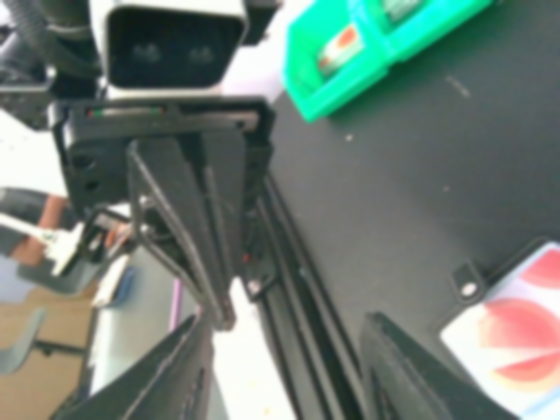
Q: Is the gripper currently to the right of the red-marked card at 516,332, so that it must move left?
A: no
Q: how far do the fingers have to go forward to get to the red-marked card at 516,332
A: 8.5 cm
